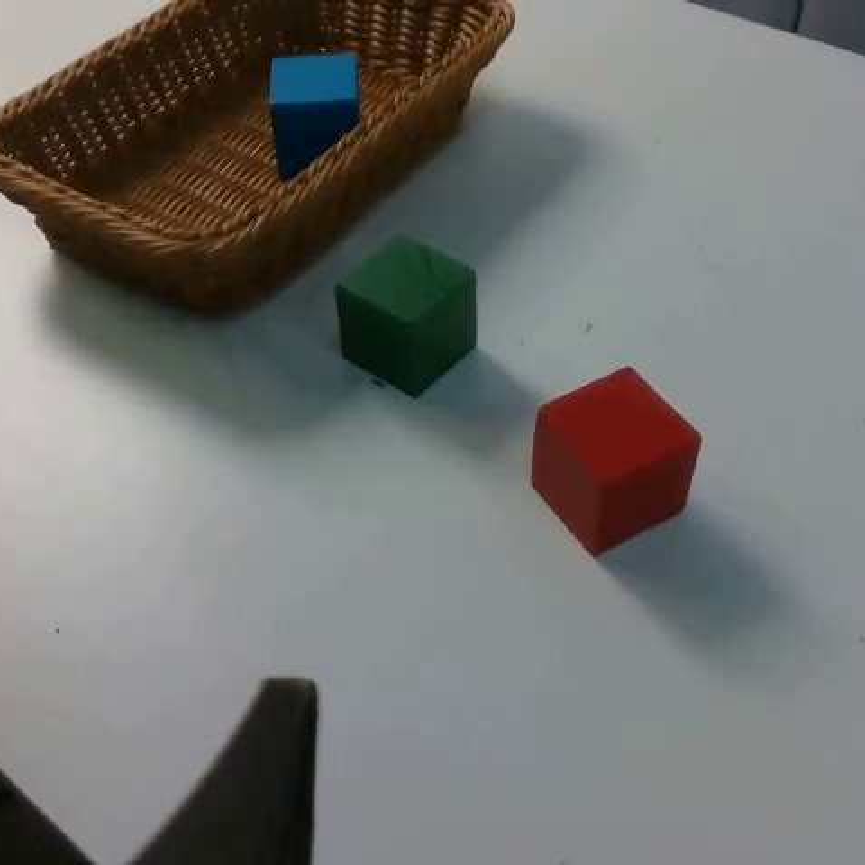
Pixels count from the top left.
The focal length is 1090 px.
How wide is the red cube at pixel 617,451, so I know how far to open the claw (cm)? Around 7.1 cm.
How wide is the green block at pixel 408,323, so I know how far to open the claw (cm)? Around 7.3 cm.
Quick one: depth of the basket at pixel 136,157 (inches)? Around 26.5 in.
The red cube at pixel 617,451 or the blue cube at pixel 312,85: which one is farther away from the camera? The blue cube.
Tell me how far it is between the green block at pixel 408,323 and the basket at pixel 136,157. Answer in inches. Around 10.3 in.
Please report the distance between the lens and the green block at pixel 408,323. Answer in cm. Around 50.5 cm.
